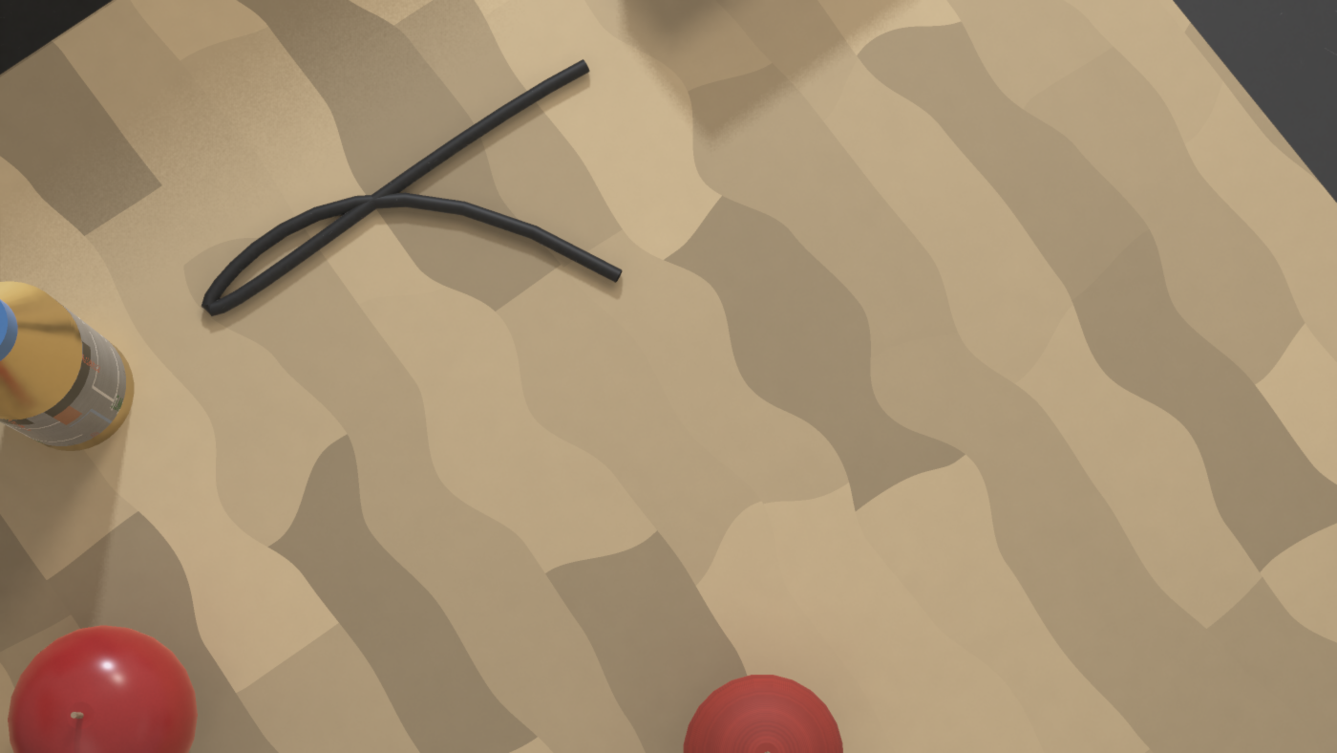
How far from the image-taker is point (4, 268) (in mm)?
973

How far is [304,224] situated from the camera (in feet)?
3.19

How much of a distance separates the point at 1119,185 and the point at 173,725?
19.67 inches

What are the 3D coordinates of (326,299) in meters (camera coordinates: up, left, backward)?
(0.036, 0.161, -0.970)

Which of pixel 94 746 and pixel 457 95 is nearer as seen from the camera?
pixel 94 746

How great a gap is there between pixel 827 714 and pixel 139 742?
0.958 ft

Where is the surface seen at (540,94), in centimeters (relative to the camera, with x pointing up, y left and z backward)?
(13.5, 6.1, -98.3)

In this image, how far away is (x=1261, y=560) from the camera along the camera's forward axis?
95.0 centimetres

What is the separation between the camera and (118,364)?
93.9cm

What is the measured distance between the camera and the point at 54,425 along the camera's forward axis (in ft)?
2.94

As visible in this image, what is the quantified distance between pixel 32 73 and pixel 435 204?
20.6 centimetres

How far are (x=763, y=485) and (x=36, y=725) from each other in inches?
13.22

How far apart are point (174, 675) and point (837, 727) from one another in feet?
0.94

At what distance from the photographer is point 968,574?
948 millimetres

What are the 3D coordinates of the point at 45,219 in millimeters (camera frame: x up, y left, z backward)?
(74, 295, -977)

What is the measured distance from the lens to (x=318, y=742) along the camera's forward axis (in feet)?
3.06

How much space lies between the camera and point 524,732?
0.93 m

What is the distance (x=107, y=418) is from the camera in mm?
936

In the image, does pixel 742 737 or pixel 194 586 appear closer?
pixel 742 737

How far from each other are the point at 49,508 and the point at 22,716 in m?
0.12
